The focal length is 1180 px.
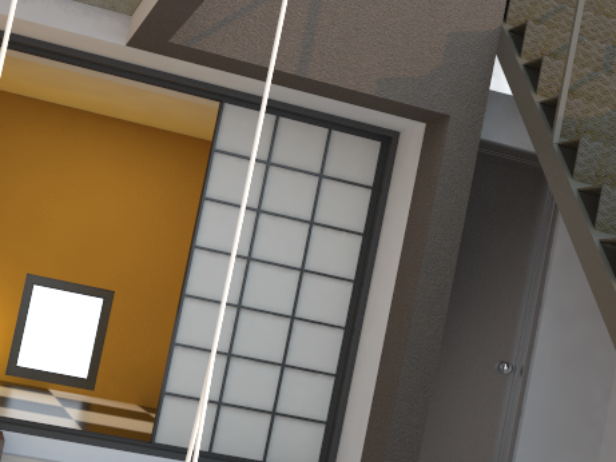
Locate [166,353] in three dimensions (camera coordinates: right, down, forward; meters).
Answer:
(-1.07, 0.92, 8.82)

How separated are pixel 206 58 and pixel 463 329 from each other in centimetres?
196

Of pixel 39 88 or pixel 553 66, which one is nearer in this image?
pixel 553 66

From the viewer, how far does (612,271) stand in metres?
4.42

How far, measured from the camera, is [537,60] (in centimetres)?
546

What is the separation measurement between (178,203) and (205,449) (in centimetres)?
309

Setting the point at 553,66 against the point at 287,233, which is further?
the point at 287,233

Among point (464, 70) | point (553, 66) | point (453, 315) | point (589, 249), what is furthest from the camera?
point (453, 315)

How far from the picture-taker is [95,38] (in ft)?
18.4

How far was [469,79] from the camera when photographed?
5.81m

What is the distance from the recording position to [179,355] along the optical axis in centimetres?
613

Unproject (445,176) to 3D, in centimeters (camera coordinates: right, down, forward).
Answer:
(67, -26, 575)

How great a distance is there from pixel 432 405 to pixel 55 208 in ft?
12.1

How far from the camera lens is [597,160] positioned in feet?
16.1

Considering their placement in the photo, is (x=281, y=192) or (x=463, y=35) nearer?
(x=463, y=35)

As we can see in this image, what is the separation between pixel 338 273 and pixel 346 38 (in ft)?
4.51

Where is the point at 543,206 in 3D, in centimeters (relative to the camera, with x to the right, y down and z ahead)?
(126, -13, 636)

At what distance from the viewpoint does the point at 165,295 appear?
29.0 feet

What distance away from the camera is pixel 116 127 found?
8774mm

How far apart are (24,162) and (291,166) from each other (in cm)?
299

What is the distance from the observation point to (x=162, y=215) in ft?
29.0

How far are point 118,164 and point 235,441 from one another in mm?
3203

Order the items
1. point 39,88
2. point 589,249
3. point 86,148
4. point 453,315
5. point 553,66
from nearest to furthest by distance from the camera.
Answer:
point 589,249, point 553,66, point 453,315, point 39,88, point 86,148
